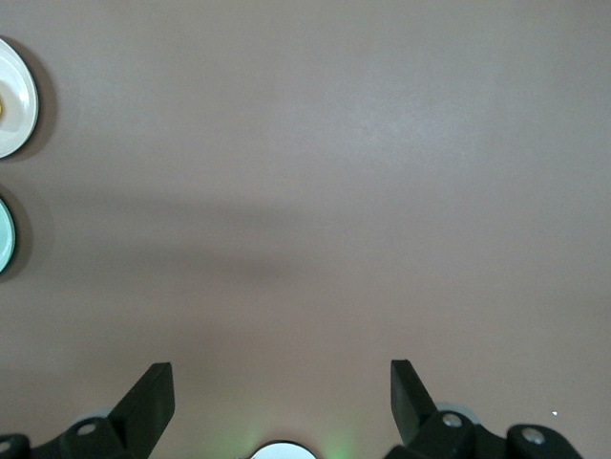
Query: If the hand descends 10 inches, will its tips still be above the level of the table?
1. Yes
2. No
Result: 1
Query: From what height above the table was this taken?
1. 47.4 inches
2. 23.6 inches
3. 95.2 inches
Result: 2
